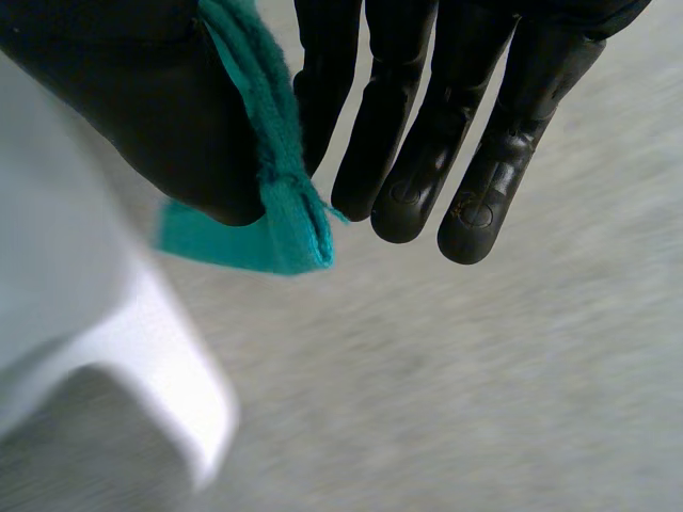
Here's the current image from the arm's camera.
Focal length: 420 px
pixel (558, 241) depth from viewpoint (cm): 60
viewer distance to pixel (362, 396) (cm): 63
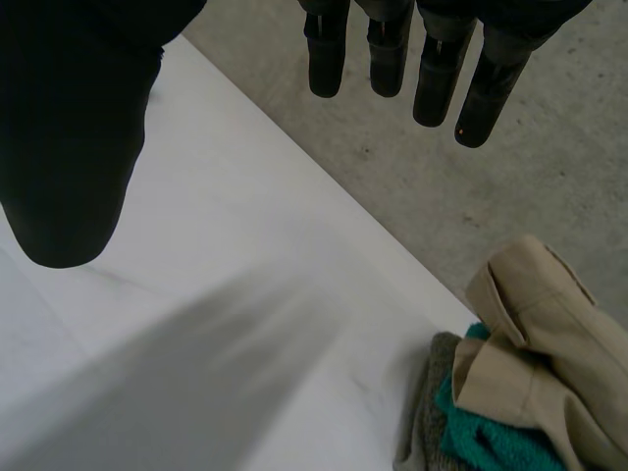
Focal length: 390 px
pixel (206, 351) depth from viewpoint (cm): 25
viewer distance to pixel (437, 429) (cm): 28
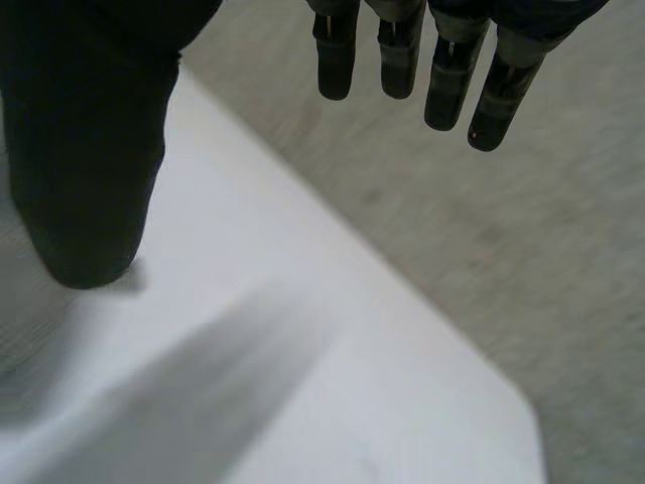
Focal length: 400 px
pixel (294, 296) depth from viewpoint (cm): 46
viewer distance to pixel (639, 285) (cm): 57
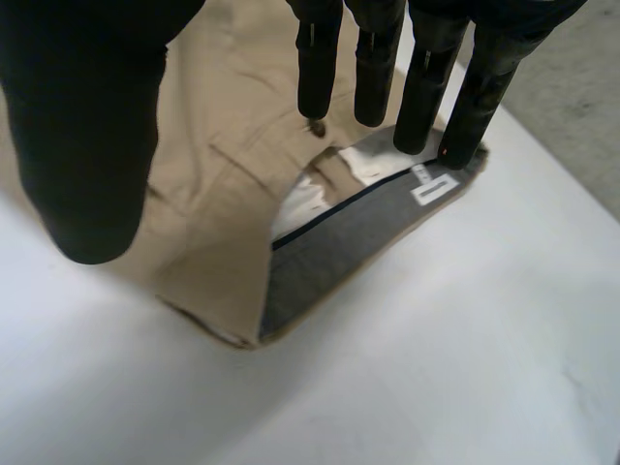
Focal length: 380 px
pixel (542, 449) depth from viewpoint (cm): 24
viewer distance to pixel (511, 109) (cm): 62
